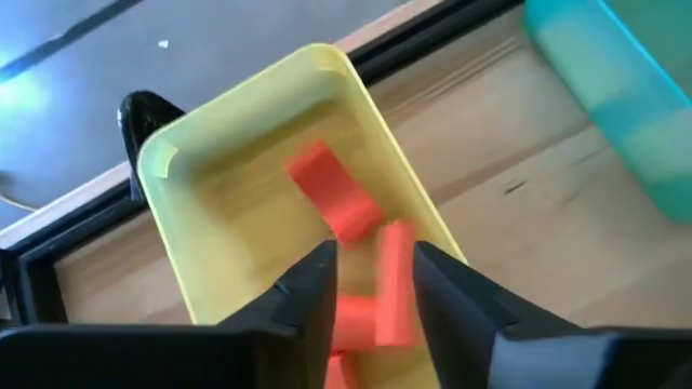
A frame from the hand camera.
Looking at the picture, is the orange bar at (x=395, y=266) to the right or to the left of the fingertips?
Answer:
right
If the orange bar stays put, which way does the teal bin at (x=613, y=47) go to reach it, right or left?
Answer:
left
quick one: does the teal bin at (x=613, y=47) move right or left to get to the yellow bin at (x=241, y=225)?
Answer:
left
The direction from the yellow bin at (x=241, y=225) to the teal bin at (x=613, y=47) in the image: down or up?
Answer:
up
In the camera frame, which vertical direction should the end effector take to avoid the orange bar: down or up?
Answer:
up
